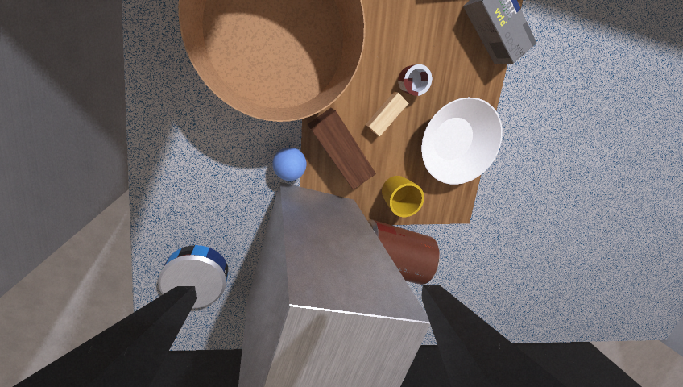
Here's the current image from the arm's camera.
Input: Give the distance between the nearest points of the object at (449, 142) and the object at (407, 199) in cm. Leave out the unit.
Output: 2.4
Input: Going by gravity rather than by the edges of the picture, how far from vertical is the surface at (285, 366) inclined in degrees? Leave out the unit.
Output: 90
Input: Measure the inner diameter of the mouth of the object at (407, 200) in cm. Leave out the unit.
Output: 4.3
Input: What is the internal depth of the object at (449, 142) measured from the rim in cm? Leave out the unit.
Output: 2.5
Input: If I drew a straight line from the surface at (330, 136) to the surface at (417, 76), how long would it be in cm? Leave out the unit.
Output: 14.4
